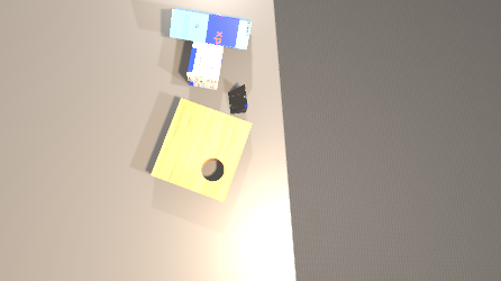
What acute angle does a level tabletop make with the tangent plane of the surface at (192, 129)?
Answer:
0°
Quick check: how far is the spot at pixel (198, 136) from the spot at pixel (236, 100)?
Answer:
0.103m
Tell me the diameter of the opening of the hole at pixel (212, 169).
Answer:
0.040m
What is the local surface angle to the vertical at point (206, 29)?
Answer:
60°
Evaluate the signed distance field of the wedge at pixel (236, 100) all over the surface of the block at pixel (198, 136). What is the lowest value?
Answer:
0.012m
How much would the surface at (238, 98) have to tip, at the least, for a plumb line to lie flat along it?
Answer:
33°
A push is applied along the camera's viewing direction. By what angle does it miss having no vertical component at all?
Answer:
80°
